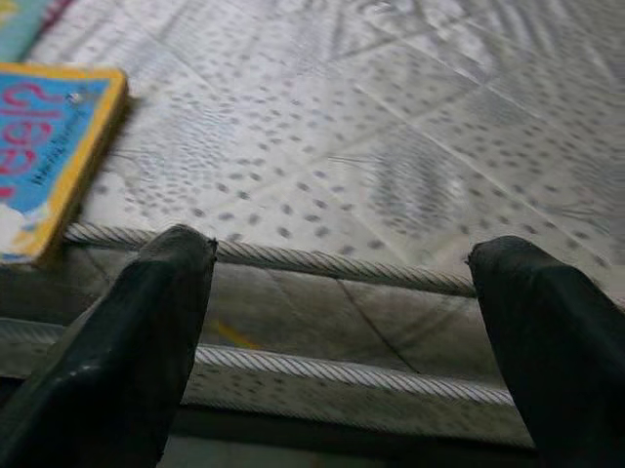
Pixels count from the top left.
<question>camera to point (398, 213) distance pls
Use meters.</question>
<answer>0.243 meters.</answer>
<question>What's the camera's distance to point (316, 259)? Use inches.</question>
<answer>8.5 inches.</answer>
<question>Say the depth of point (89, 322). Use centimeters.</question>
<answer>6.1 centimeters.</answer>
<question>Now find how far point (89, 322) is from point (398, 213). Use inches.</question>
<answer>8.0 inches.</answer>
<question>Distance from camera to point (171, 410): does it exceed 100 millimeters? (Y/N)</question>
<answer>N.</answer>
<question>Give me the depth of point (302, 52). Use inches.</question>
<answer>14.1 inches.</answer>
